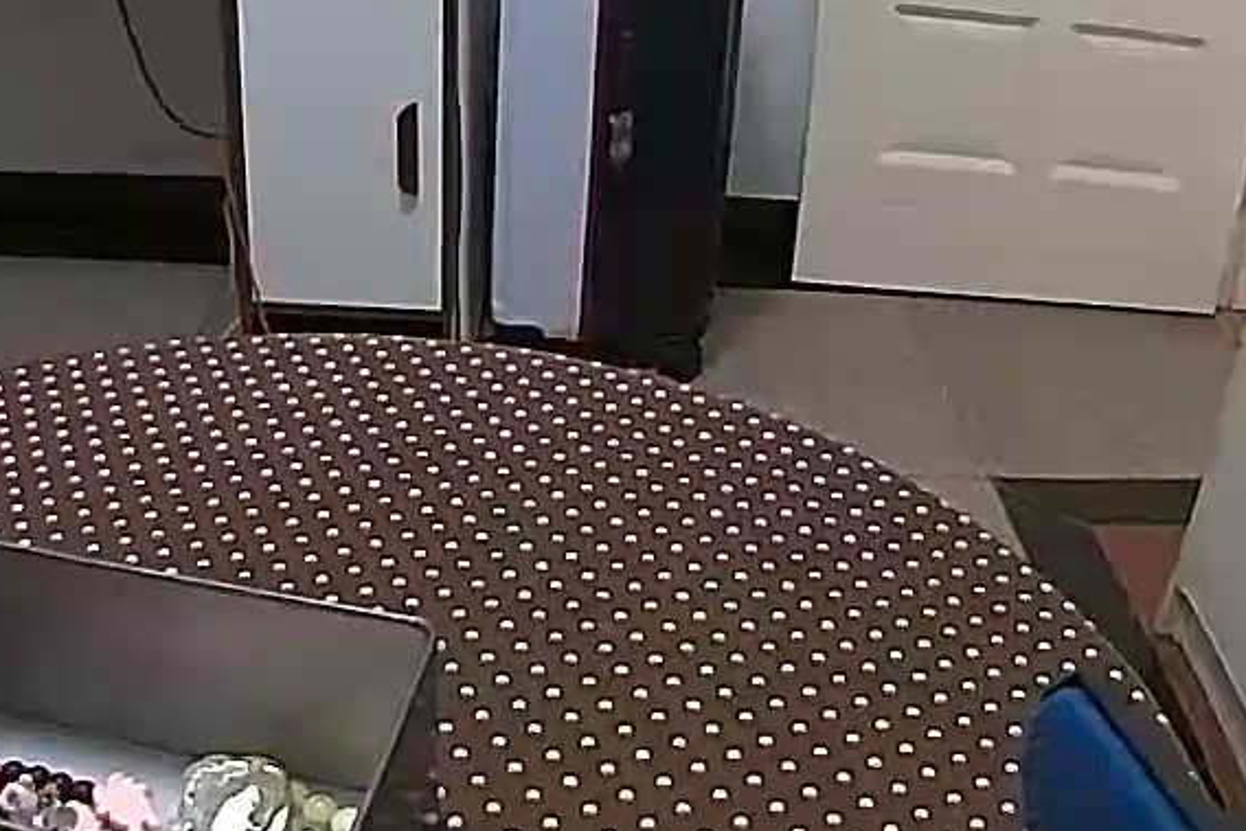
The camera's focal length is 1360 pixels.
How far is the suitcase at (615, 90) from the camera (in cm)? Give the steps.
Real size ≈ 32.0 cm
Opposite edges: (501, 84), (733, 97)
Size in pixels = √((733 − 501)² + (97 − 84)²) = 232 px
Depth = focal length × real size / size in pixels = 1360 × 32.0 / 232 = 187.6 cm
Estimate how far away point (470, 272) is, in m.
1.93
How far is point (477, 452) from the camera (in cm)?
51.8
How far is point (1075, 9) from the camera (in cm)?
205.7
